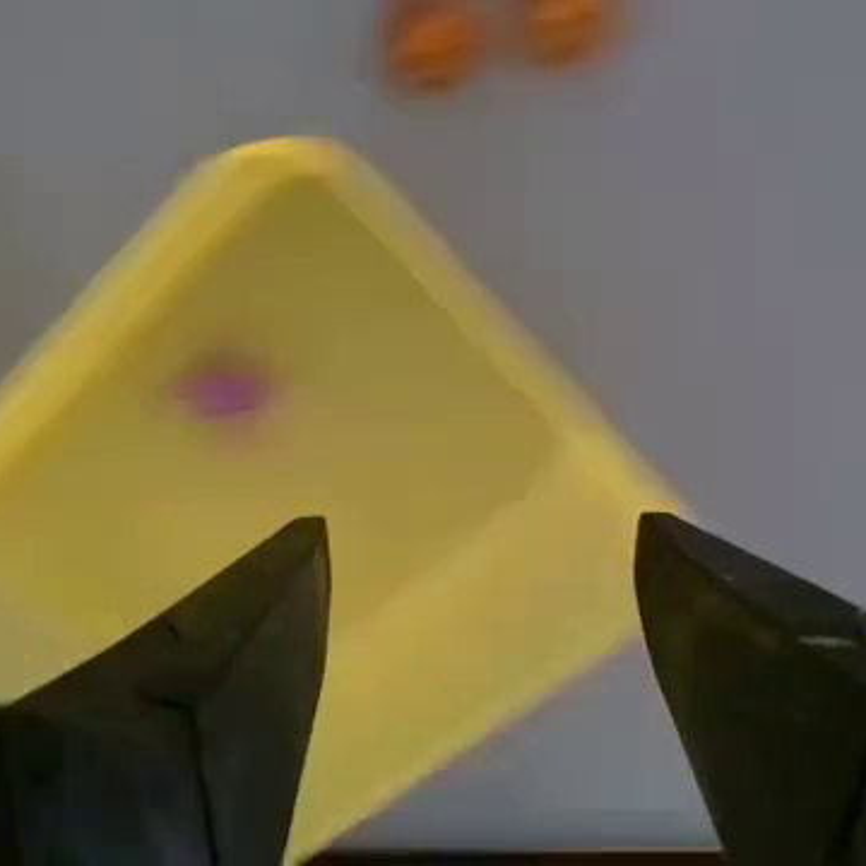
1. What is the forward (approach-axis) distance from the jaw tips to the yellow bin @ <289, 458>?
About 10.8 cm.
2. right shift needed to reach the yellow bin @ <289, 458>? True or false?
False.
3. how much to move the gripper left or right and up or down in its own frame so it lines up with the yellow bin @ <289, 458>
4.3 cm to the left, then 2.8 cm down.
